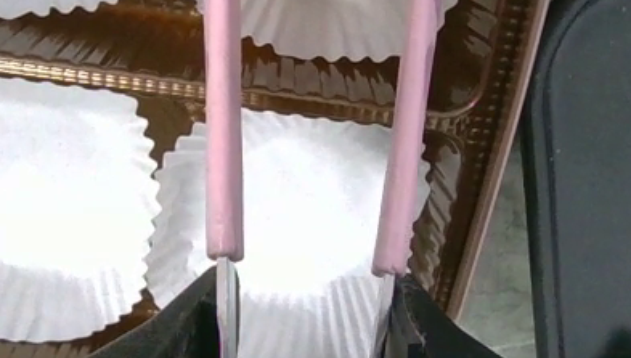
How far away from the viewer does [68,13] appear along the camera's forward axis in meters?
0.168

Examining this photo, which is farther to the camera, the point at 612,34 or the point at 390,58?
the point at 612,34

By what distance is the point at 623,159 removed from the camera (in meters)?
0.216

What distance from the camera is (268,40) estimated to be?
17.4 cm

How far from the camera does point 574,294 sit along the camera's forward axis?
23.4 centimetres

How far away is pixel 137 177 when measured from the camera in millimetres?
200

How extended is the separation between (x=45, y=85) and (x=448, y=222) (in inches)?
4.47

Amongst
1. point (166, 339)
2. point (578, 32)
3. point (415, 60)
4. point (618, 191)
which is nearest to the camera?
point (166, 339)

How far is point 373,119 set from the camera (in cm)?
16.7

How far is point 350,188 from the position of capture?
0.205 m

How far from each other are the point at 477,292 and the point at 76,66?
14.7 cm

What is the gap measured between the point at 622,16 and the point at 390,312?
0.128 m

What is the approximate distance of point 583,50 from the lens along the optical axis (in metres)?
0.202

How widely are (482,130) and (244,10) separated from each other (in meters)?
0.066

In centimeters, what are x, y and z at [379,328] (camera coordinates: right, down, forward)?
(1.5, 3.5, 16.0)

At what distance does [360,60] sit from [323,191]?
4.5 centimetres

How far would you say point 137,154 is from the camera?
0.195 meters

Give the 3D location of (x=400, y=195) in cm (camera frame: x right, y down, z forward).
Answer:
(1.5, 0.3, 12.6)

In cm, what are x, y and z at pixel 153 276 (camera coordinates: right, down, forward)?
(-4.7, 2.9, 20.4)

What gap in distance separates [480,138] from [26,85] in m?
0.122

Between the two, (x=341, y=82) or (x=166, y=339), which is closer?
(x=166, y=339)

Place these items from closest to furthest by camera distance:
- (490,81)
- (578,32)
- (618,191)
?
(490,81), (578,32), (618,191)
